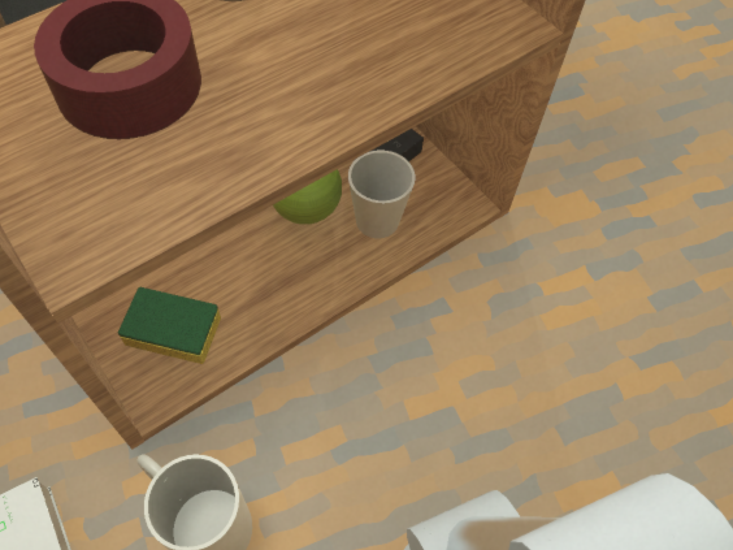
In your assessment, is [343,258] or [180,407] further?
[343,258]

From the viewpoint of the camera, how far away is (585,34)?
38.91 inches

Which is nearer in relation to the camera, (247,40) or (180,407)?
(247,40)

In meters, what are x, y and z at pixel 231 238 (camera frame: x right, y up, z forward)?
(-0.149, 0.040, 0.778)

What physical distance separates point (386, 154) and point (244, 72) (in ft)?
0.730

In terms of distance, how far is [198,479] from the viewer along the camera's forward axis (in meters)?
0.611

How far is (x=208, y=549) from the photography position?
0.535 meters

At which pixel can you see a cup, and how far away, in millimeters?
[380, 185], 783 millimeters

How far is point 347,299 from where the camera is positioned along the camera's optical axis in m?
0.745

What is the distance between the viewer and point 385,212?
2.400ft

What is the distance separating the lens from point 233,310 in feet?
2.405

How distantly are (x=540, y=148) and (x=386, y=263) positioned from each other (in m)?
0.261

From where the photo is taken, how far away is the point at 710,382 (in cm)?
73.0

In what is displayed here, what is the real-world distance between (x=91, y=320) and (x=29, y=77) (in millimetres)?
265

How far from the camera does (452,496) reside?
66.0cm

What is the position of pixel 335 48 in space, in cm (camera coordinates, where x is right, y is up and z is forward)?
(-2.5, 18.4, 57.9)

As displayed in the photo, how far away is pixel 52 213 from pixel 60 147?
60 mm

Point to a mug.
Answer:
(196,511)
